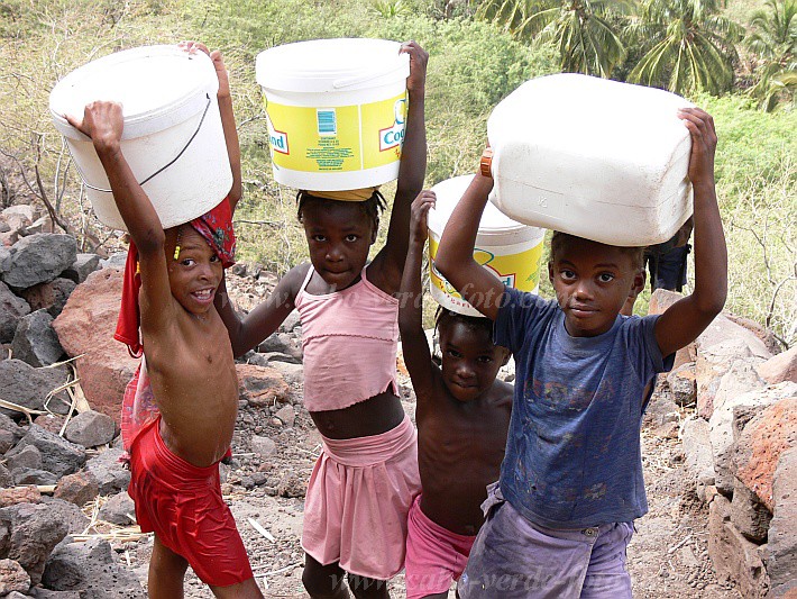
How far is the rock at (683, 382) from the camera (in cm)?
480.9
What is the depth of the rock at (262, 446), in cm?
444.1
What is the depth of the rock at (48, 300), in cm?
512.9
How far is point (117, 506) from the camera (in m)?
3.695
